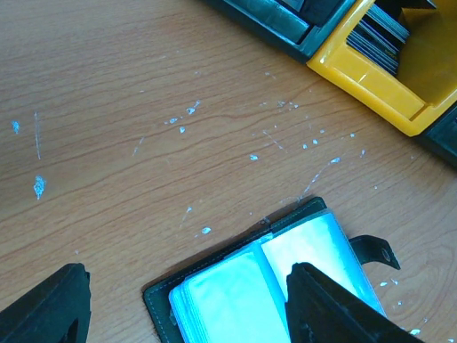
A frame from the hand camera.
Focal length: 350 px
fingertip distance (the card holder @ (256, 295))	14 cm
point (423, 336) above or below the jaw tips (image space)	below
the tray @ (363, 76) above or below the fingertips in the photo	above
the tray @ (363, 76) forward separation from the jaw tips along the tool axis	21 cm
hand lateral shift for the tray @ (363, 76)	right by 14 cm
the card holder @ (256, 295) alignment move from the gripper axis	right by 4 cm and down by 10 cm
